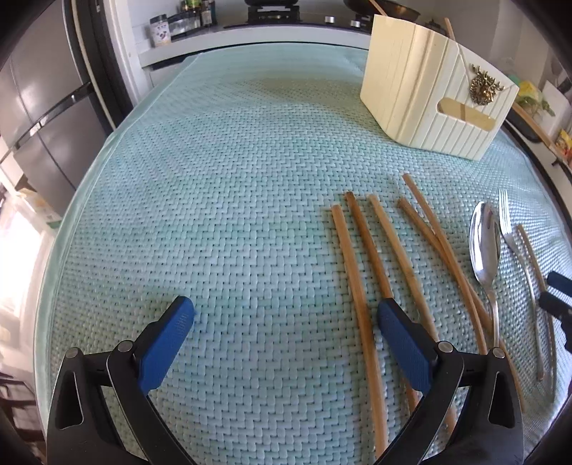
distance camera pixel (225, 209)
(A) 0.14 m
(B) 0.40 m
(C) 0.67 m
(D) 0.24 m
(A) 0.14 m
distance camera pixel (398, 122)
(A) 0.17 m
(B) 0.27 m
(A) 0.17 m
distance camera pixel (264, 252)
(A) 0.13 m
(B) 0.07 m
(A) 0.13 m
